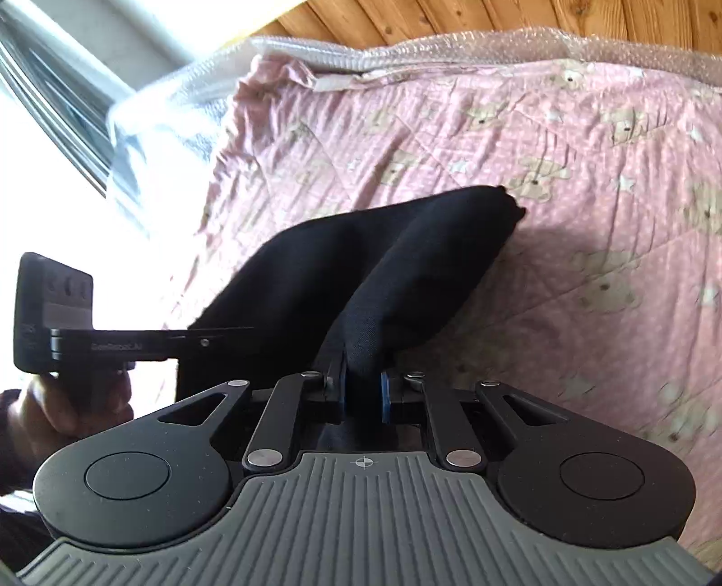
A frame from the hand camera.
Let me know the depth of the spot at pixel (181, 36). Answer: 18.8 inches
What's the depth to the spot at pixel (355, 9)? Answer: 14.1 inches
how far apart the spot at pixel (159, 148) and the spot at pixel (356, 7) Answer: 23.0 inches
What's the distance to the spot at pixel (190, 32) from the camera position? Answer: 18.3 inches
